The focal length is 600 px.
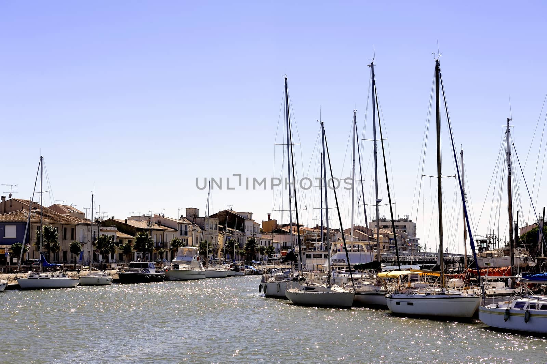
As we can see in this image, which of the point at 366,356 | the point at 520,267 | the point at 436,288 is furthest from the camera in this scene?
the point at 520,267

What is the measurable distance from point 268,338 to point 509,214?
69.1 feet

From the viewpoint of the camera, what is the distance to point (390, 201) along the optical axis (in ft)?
157

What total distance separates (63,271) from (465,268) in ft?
149

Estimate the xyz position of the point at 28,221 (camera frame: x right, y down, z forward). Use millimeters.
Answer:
(-29086, 4675, 71375)

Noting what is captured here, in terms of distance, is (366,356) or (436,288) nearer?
(366,356)

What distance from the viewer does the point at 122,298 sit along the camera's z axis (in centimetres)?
5353

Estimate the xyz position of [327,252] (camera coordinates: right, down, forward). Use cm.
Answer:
(527, 697, 5912)

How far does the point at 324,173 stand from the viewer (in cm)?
5825

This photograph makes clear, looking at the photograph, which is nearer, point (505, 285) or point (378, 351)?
point (378, 351)

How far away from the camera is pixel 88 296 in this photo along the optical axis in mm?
54156

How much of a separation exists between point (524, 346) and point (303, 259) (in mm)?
34052

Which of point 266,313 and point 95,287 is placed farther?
point 95,287

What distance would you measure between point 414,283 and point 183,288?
111 ft

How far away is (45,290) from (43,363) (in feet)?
127

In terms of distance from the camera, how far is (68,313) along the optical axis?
4062 cm

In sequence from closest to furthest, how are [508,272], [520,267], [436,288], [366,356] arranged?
[366,356]
[436,288]
[508,272]
[520,267]

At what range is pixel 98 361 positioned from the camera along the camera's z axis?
24.8 m

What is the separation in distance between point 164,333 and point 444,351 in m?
14.6

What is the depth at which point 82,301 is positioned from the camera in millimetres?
49156

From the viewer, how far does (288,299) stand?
4922 cm

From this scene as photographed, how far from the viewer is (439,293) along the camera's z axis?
34.7 metres

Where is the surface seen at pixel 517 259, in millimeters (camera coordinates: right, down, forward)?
(24399, 7773, 60125)
